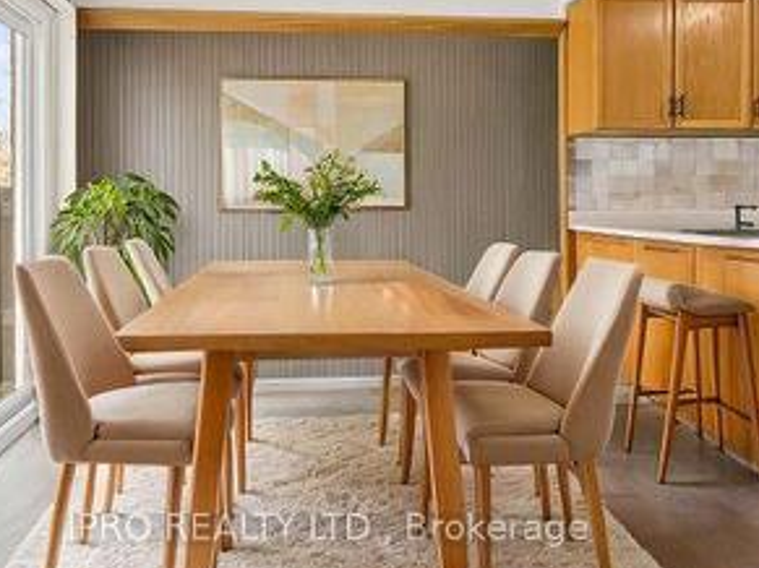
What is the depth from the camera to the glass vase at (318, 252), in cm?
284.6
